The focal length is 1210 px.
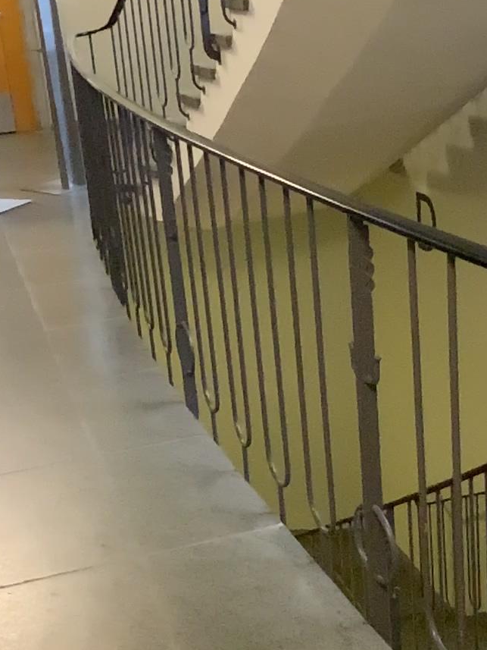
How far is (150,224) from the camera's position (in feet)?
13.0

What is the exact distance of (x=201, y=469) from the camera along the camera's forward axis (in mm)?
3352

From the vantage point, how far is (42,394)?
407 centimetres

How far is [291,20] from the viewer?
16.2 ft

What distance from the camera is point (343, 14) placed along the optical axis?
481cm

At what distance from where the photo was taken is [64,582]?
2.84 meters

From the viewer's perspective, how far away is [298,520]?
113 inches

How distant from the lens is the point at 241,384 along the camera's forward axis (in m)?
3.22

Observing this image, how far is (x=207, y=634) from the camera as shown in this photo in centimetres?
257
